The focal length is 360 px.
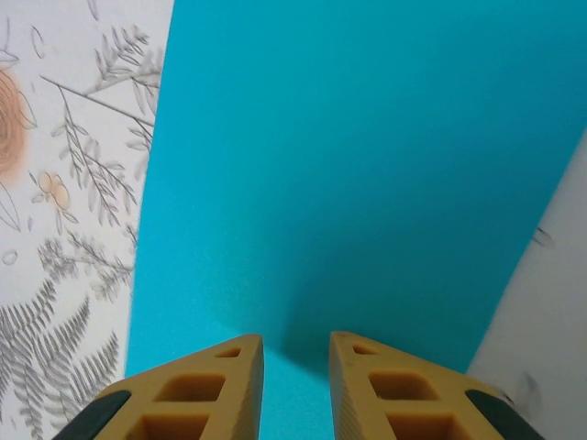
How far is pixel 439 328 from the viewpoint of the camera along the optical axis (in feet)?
0.271

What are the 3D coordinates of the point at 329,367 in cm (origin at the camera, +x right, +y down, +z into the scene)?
(0.9, 3.9, 9.5)

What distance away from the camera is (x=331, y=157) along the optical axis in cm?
8.7

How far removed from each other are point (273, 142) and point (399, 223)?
3.7 centimetres

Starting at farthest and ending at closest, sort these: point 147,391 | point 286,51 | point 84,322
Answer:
point 84,322 > point 286,51 > point 147,391

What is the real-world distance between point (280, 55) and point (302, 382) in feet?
0.285

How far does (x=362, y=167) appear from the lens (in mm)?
84

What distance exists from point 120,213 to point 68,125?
38mm

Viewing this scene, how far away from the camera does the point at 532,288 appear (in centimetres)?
7.4

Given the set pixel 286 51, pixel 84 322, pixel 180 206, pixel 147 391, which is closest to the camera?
pixel 147 391

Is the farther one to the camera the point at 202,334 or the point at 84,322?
the point at 84,322

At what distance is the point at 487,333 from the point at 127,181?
0.113 m

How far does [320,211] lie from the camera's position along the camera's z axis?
9.0 cm

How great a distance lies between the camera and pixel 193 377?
0.072 m

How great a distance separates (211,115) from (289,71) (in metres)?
0.025

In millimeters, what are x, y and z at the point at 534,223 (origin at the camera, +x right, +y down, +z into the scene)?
(48, 1, 72)

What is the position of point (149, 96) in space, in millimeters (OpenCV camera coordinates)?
(-44, -37, 110)

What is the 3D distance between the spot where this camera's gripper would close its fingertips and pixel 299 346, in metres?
0.005

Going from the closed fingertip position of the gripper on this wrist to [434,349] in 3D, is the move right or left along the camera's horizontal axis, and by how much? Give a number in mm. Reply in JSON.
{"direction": "right", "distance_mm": 32}

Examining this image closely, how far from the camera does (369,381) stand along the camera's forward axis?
0.067 m

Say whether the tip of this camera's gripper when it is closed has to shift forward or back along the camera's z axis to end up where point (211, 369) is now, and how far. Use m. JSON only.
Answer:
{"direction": "back", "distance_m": 0.021}

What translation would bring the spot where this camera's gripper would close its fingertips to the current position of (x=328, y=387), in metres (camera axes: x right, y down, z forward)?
(0.009, 0.011, 0.004)

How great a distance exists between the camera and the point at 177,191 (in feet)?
0.355

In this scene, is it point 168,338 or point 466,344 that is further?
point 168,338

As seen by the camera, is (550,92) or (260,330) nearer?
(550,92)

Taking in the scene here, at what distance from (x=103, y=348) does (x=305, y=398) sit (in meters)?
0.087

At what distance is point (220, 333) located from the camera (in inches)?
4.29
